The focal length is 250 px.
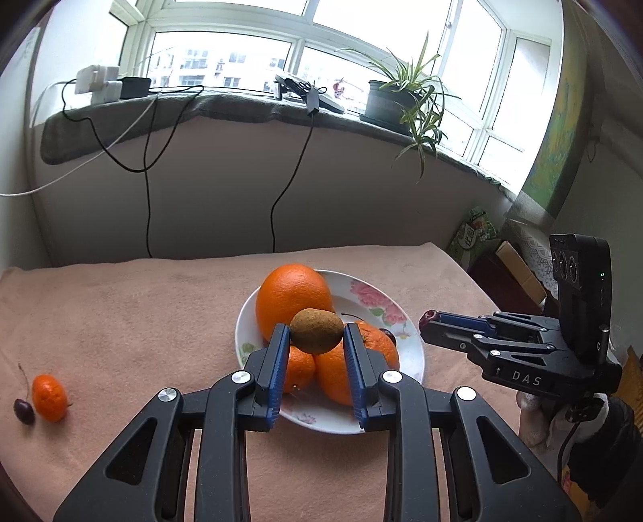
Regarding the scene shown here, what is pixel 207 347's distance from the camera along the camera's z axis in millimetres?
202

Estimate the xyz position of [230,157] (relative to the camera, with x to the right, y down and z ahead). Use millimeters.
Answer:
(-137, -175, 348)

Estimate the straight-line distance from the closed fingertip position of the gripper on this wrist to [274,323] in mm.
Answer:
58

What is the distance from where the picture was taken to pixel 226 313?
238mm

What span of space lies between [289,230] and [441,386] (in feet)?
1.258

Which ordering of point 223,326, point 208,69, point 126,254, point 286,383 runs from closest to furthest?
point 286,383
point 223,326
point 126,254
point 208,69

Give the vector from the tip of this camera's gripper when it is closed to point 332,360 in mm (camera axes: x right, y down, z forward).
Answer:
(12, 32, 38)

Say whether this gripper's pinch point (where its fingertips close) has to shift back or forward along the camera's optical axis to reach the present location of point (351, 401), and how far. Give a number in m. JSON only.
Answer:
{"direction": "forward", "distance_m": 0.033}

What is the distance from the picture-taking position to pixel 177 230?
38.0cm

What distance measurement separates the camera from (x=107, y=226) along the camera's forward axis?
1.018ft

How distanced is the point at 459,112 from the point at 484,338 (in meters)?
1.888

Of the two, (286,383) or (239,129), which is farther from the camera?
(239,129)

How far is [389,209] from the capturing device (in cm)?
57.5

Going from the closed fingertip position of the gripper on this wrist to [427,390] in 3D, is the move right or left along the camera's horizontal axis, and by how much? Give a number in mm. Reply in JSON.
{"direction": "right", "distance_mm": 40}

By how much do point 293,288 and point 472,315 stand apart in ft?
1.026

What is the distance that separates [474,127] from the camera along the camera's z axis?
1447 mm

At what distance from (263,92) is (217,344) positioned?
3.745 feet

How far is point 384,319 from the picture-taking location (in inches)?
10.18

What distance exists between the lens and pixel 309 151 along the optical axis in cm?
40.1

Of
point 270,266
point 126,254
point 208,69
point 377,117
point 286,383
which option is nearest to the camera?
point 286,383

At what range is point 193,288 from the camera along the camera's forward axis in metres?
0.250

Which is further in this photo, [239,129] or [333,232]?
[333,232]

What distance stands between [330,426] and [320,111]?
445 millimetres

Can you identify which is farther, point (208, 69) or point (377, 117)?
point (208, 69)

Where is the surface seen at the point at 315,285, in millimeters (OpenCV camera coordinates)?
(-1, 14, 195)

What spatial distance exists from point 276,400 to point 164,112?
0.389 meters

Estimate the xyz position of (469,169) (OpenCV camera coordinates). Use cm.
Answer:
(46.7, -29.8, 60.5)
